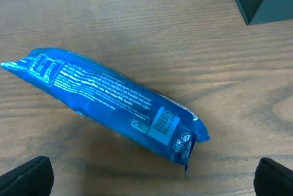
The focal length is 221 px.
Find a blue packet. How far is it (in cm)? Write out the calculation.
Position in the image: (103, 107)
Edges: (28, 54), (195, 144)
Span in the image = sqrt((195 - 28)^2 + (144 - 54)^2) = 190 px
Real span: about 15.7 cm
Distance from the camera = focal length * real span / span in the image = 221 * 15.7 / 190 = 18.3 cm
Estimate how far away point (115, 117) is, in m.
0.173
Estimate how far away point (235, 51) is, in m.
0.236
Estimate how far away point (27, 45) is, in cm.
23.9
